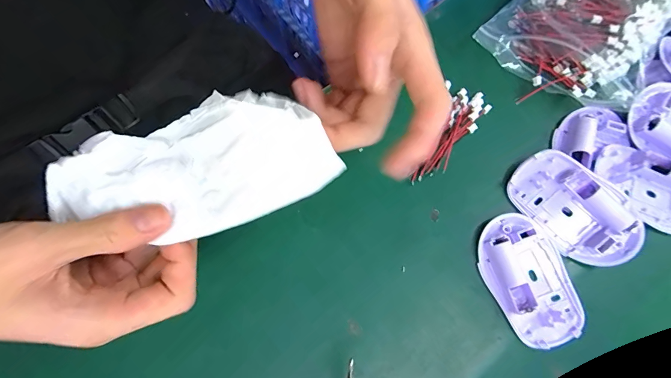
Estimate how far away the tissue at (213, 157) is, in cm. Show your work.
Endpoints: (51, 221), (321, 122)
Physical size ≈ 15.2 cm
Size in the image = sqrt((321 - 51)^2 + (221 - 122)^2) = 288 px
Focal length ≈ 360 px
Distance = focal length * physical size / size in the image = 360 * 15.2 / 288 = 19.0 cm
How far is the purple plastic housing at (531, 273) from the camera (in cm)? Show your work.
Endpoints: (492, 218), (568, 342)
Physical size ≈ 10.8 cm
Size in the image = sqrt((568 - 492)^2 + (342 - 218)^2) = 145 px
Distance = focal length * physical size / size in the image = 360 * 10.8 / 145 = 26.8 cm
